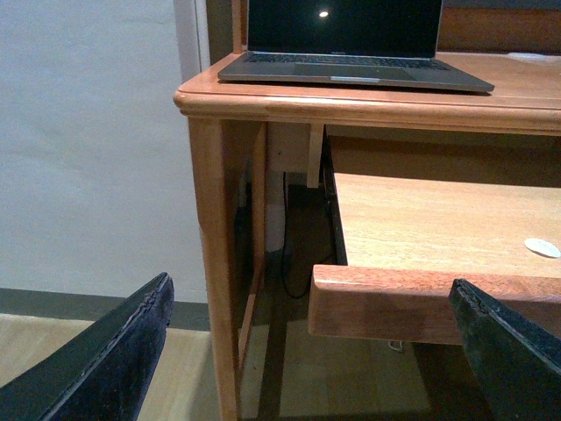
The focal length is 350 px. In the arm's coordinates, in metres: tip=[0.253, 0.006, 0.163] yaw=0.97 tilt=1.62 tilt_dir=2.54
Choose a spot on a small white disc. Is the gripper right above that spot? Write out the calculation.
Small white disc: at (538, 246)
Where the gripper would land: below the picture
Offset right in the picture ≈ 0.204 m
Offset up in the picture ≈ 0.155 m
Picture right, in the arm's axes = (cos(yaw), sin(yaw)) = (cos(0.97), sin(0.97)) = (0.565, 0.825)
Picture up, in the arm's axes = (-sin(yaw), cos(yaw)) = (-0.825, 0.565)
Move = offset right × picture right + offset up × picture up = 0.204 × (0.565, 0.825) + 0.155 × (-0.825, 0.565) = (-0.013, 0.256) m
New position = tip + move = (0.253, 0.006) + (-0.013, 0.256) = (0.240, 0.262) m
Length of the move = √((-0.013)² + 0.256²) = 0.256 m
Lined up (within 0.02 m)? 0.256 ≥ 0.02, so no
